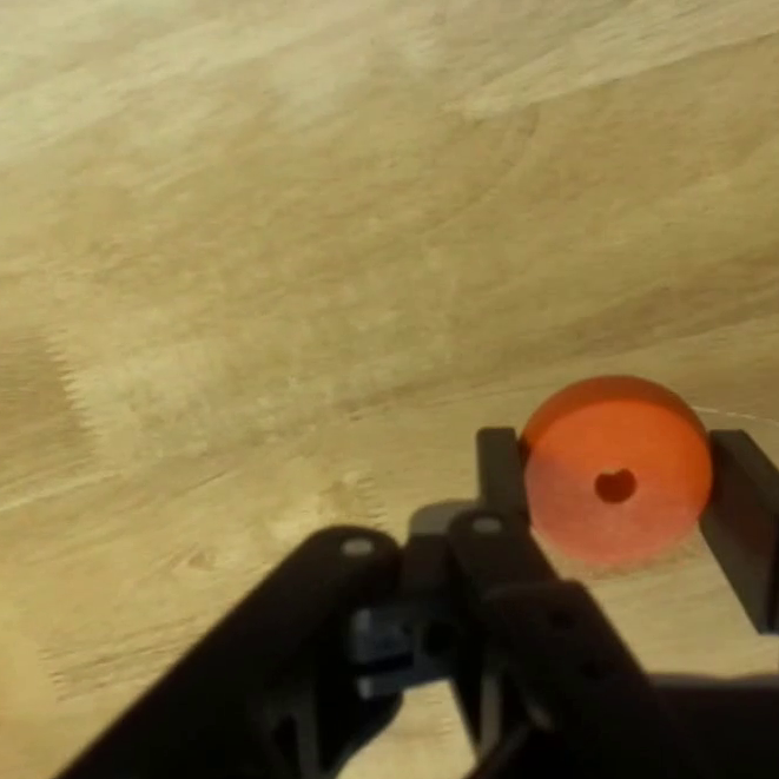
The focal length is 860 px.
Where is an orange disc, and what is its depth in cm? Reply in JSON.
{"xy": [616, 438], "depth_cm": 15.8}
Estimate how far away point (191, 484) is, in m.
0.282
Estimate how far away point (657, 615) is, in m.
0.287
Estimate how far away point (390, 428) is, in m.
0.272
